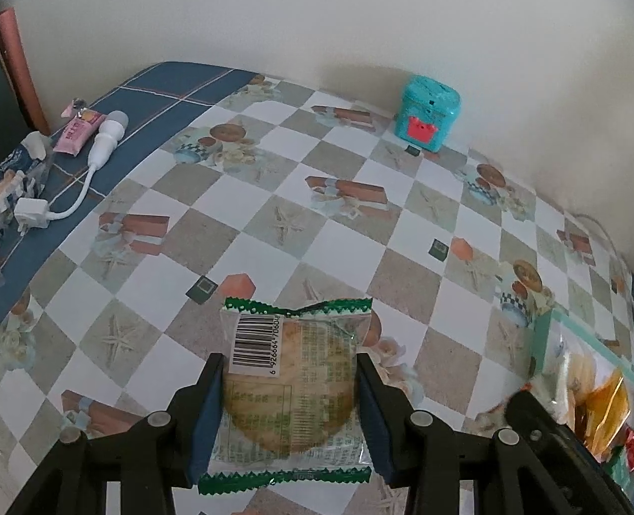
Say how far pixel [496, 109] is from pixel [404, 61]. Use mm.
The distance is about 157 mm.
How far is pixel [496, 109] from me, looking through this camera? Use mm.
375 mm.
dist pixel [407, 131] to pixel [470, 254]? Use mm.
roughly 201 mm
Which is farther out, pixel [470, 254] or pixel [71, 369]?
That would be pixel [470, 254].
